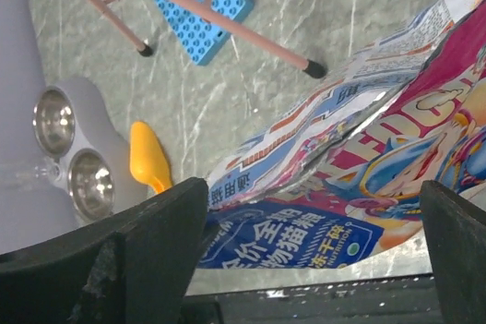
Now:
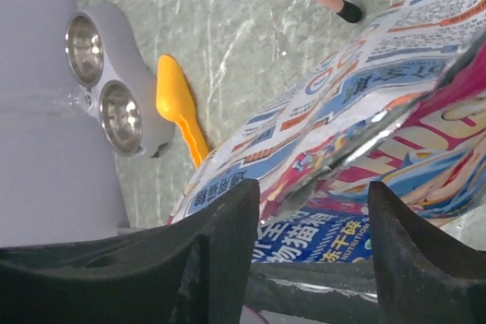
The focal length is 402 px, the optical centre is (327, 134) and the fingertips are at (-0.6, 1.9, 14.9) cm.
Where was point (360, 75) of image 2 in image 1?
[349, 84]
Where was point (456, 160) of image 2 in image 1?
[426, 148]
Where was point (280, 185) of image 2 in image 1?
[292, 164]
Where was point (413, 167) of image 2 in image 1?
[393, 153]
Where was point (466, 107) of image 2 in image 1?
[433, 98]
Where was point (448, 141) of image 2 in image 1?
[420, 129]
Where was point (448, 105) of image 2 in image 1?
[422, 94]
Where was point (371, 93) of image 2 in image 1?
[362, 93]
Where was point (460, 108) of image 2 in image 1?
[429, 99]
